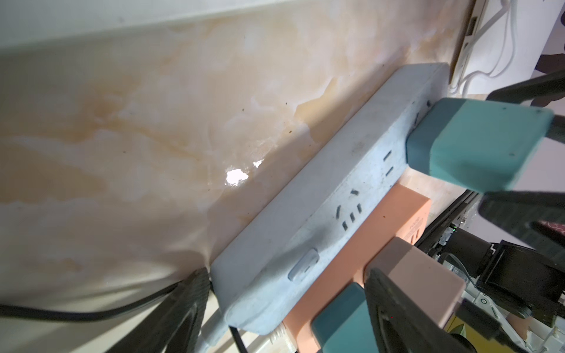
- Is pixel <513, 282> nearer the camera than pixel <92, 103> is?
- nope
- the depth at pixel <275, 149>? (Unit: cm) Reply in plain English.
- The estimated depth of pixel <275, 149> from the camera is 9.8 centimetres.
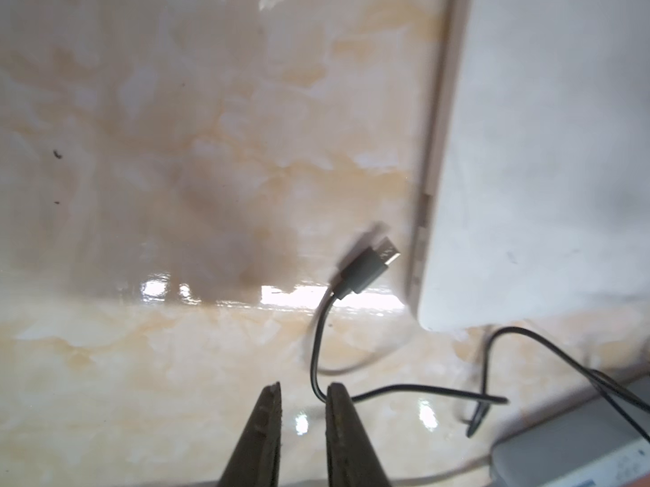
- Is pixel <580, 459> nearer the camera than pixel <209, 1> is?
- nope
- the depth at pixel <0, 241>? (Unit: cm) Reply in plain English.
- The estimated depth of pixel <0, 241> from the camera is 8.3 centimetres.
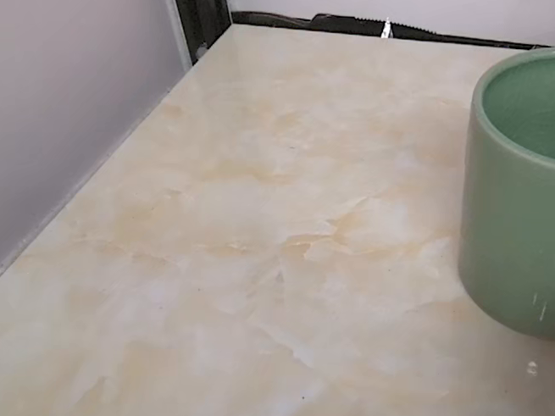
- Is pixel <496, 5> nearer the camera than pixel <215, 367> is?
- nope
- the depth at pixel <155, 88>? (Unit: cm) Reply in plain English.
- The estimated depth of pixel <155, 88> from the camera is 49.0 centimetres.
